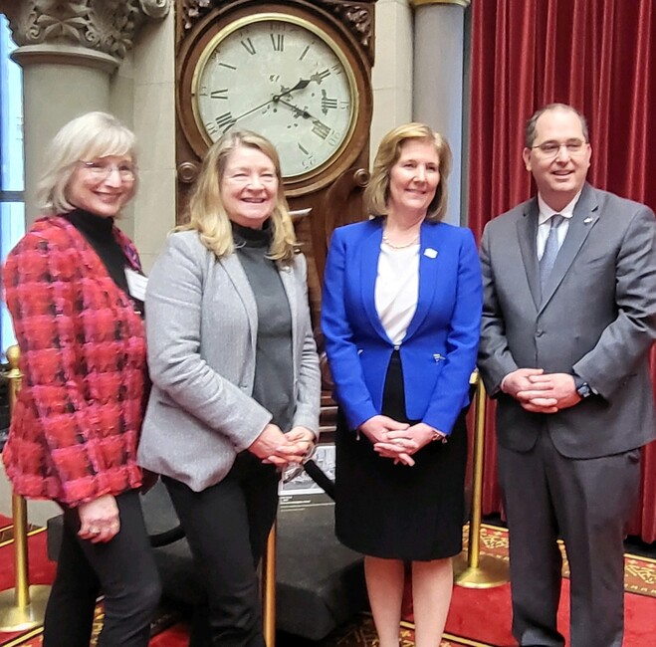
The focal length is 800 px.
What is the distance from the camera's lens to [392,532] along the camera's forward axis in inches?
72.2

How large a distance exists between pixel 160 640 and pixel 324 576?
0.53 meters

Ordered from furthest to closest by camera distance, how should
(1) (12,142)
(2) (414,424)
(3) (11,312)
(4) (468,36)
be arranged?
(1) (12,142), (4) (468,36), (2) (414,424), (3) (11,312)

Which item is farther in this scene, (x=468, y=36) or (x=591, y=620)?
(x=468, y=36)

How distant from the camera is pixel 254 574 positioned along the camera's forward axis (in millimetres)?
1618

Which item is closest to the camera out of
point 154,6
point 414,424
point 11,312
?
point 11,312

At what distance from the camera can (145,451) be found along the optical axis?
1570 millimetres

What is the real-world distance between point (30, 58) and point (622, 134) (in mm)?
2199

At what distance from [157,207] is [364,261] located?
1.43 m

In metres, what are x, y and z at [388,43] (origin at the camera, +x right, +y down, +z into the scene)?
(0.23, -1.05, 2.98)

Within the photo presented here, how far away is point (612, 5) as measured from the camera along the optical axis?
2.93m

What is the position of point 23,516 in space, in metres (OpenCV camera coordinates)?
(-0.93, 0.59, 2.43)

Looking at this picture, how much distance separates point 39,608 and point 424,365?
59.9 inches

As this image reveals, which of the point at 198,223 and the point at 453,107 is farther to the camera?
the point at 453,107

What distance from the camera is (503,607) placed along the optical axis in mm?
2518

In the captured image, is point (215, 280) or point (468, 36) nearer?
point (215, 280)

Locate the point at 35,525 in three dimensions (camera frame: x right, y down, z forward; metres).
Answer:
(-1.18, 0.81, 3.21)

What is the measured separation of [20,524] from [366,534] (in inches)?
46.6

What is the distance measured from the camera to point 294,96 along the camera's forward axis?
114 inches

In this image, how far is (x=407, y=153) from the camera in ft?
5.95

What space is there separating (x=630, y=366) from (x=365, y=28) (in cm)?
173

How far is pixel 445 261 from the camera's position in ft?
5.95

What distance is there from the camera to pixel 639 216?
1.79m
